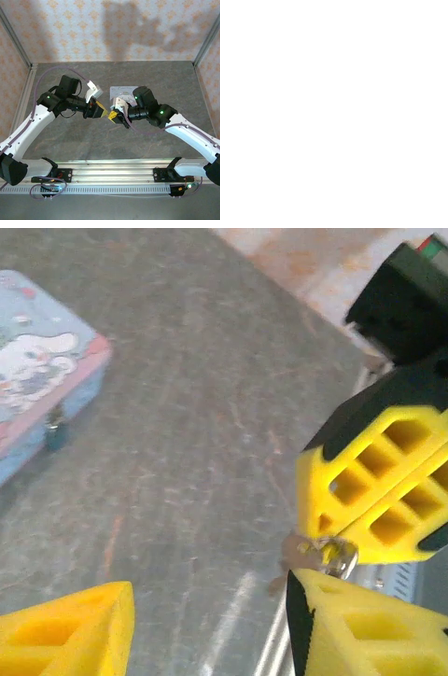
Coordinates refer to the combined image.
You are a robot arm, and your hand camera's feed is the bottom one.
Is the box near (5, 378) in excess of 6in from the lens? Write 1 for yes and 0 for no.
1
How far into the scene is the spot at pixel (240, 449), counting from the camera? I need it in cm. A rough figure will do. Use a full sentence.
The spot at pixel (240, 449) sits 46cm from the camera.
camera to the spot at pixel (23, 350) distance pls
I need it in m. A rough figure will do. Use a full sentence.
The camera sees the spot at pixel (23, 350) at a depth of 0.31m.
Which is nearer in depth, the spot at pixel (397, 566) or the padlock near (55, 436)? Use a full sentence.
Weighing the spot at pixel (397, 566) against the padlock near (55, 436) for camera distance, the nearer is the padlock near (55, 436).
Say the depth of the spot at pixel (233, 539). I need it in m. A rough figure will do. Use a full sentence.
The z-distance from the camera to the spot at pixel (233, 539) is 0.40m.
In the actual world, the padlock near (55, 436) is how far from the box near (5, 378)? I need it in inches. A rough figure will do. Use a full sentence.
The real-world distance between the padlock near (55, 436) and the box near (5, 378) is approximately 3in.
